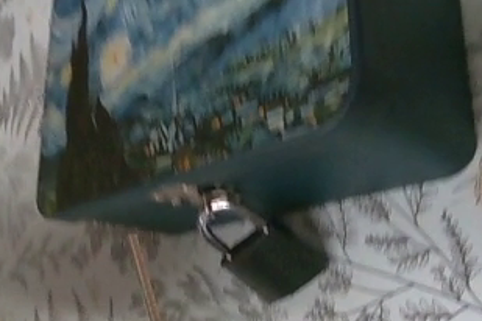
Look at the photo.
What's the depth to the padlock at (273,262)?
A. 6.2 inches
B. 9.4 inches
B
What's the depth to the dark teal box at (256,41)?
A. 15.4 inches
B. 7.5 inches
B
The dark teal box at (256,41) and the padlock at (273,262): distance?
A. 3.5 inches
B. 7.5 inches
A
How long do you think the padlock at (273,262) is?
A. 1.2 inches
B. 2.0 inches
B
